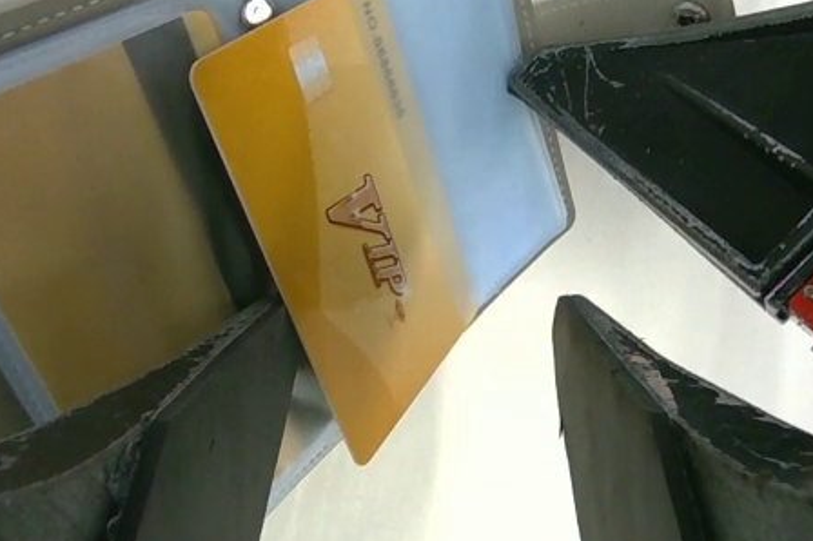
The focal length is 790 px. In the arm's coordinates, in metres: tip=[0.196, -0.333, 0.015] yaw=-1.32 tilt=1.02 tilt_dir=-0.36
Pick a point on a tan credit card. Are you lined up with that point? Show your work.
Tan credit card: at (305, 97)
Where the gripper would land if lowered vertically: (352, 301)
Offset right in the picture ≈ -0.011 m
Offset up in the picture ≈ 0.042 m
Picture right, in the arm's axes = (cos(yaw), sin(yaw)) = (cos(-1.32), sin(-1.32)) = (0.248, -0.969)
Picture up, in the arm's axes = (-sin(yaw), cos(yaw)) = (0.969, 0.248)
Move = offset right * picture right + offset up * picture up = -0.011 * (0.248, -0.969) + 0.042 * (0.969, 0.248) = (0.038, 0.021) m
New position = tip + move = (0.196, -0.333) + (0.038, 0.021) = (0.234, -0.312) m
Length of the move = sqrt(0.038^2 + 0.021^2) = 0.043 m
Lined up (within 0.02 m)? 0.043 >= 0.02, so no
